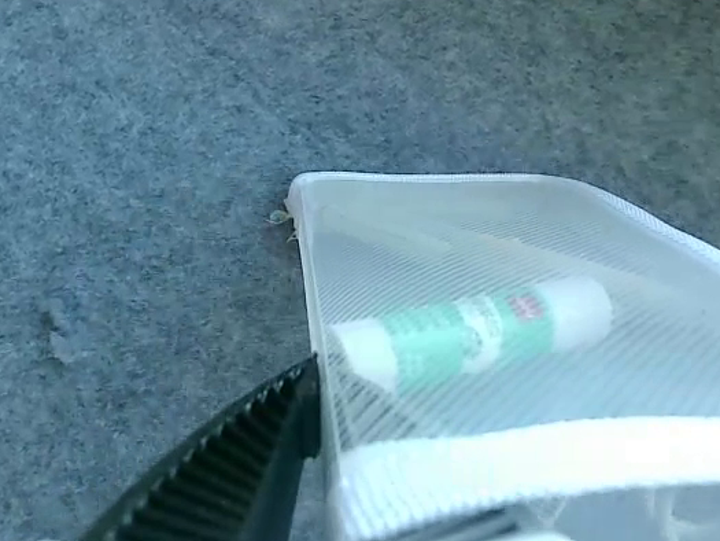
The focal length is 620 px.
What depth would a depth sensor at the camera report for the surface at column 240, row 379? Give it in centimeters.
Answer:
About 25.5cm.
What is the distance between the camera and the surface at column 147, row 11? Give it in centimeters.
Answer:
About 29.9cm.
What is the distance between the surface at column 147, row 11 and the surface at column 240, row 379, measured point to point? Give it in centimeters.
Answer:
About 18.4cm.
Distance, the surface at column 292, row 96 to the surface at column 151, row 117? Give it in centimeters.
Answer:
About 6.6cm.
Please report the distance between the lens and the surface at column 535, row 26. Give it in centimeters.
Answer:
About 32.5cm.
